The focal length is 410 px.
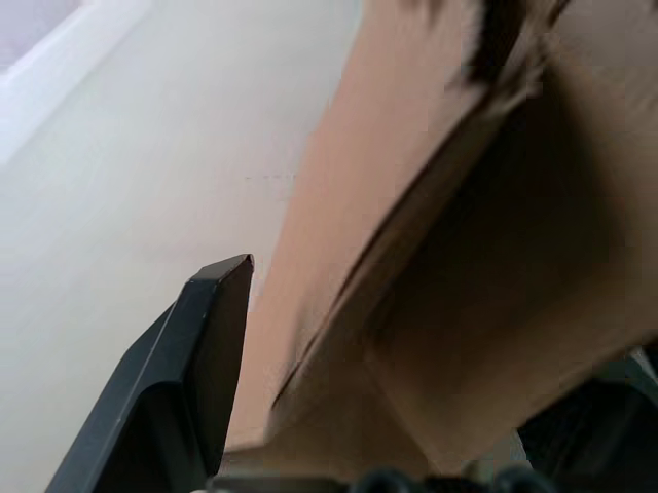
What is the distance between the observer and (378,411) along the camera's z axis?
81 millimetres

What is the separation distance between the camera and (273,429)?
82 millimetres

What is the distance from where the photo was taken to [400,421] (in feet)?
0.254

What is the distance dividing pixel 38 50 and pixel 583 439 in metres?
0.385

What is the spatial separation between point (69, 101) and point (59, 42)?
8.5cm

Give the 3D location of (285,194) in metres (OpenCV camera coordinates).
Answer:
(-0.023, -0.027, 0.217)

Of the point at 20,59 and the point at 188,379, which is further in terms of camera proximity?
the point at 20,59

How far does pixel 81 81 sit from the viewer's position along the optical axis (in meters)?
0.277

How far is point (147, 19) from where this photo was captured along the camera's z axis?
344mm

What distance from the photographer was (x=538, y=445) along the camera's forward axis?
70 mm

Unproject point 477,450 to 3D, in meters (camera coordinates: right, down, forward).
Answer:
(0.027, 0.037, 0.071)

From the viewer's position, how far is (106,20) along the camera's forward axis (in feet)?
1.100

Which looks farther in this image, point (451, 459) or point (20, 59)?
point (20, 59)

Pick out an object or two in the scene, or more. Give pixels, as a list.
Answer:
- brown paper (484,307)

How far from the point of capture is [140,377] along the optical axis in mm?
60

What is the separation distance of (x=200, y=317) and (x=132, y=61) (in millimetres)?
302
